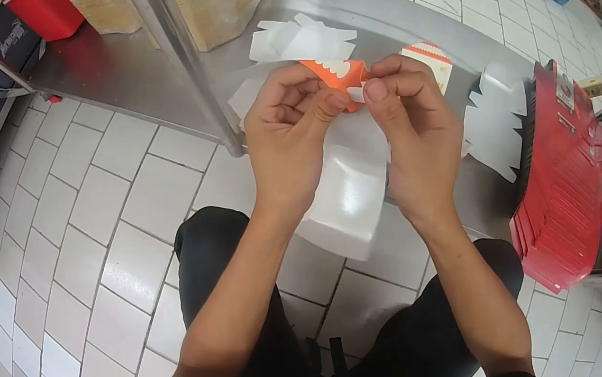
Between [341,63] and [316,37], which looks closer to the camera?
[341,63]

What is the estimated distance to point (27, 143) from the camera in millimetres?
785

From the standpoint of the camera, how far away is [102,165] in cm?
74.0

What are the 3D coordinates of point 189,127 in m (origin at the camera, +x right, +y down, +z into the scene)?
(-0.234, -0.130, 0.577)

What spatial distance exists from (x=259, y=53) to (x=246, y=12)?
0.429ft

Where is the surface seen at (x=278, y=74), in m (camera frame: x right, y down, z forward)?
(-0.016, -0.086, 0.207)

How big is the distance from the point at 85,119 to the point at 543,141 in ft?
4.230

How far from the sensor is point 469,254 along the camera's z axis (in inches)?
8.71

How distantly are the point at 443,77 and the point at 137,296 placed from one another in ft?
2.927

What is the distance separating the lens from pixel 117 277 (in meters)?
0.663

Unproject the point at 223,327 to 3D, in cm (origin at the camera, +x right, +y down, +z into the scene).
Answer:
(-7.7, 13.8, 26.0)

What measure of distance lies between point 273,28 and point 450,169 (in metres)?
0.600

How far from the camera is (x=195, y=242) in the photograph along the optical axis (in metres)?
0.363

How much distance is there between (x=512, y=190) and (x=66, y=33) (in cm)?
137.6

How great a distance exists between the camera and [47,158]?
2.484 ft

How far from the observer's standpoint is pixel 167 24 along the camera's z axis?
24.5 centimetres

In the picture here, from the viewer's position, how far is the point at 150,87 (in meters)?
0.595

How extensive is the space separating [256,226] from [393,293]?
0.519 metres

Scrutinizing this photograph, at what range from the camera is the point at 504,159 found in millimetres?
549
